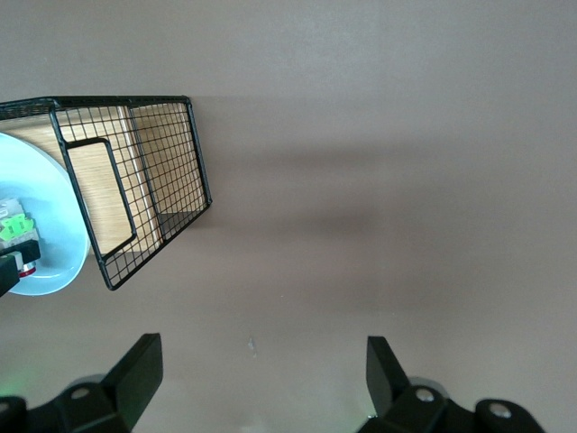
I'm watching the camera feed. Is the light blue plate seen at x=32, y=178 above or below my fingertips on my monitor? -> In the photo, the light blue plate seen at x=32, y=178 is above the fingertips.
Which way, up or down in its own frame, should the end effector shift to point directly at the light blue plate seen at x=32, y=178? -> You'd move up.
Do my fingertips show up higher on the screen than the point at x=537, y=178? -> No.
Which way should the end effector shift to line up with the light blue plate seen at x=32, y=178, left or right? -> Going by the photo, left.
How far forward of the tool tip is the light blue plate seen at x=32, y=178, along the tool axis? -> Around 214 millimeters to go.
